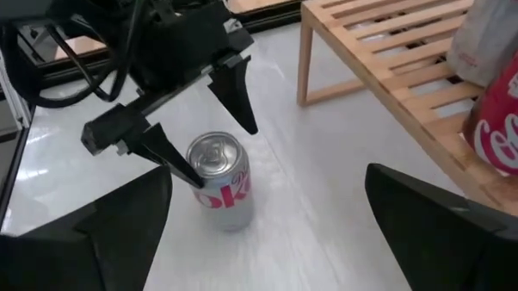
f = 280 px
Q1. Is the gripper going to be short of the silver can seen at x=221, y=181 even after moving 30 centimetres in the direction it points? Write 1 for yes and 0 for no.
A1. 0

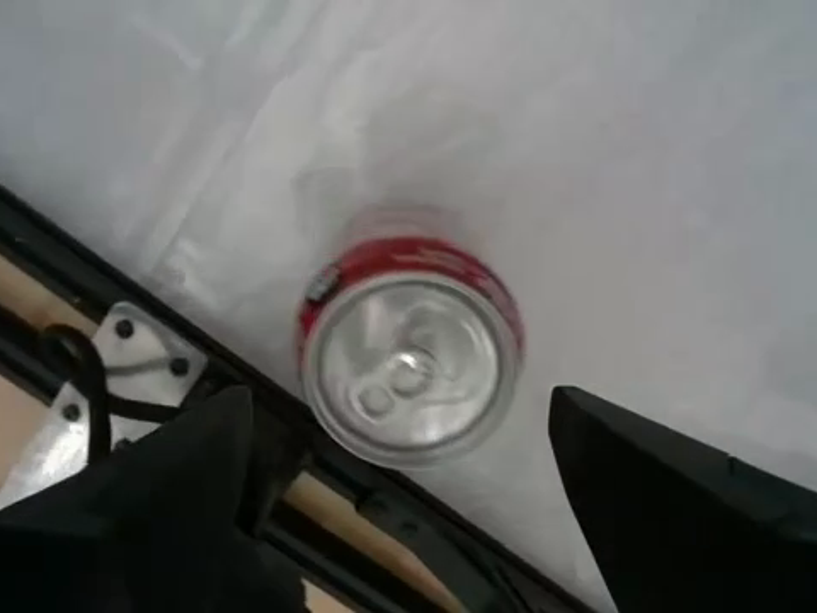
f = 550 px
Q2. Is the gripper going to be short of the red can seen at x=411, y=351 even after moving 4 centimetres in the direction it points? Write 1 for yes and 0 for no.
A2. 1

